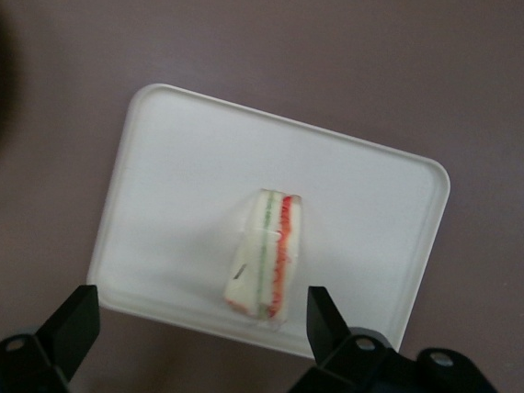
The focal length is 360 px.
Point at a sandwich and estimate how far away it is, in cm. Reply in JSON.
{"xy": [268, 255], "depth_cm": 37.6}
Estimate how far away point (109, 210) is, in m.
0.41
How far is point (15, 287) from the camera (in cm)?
41.9
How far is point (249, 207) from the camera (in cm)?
41.7
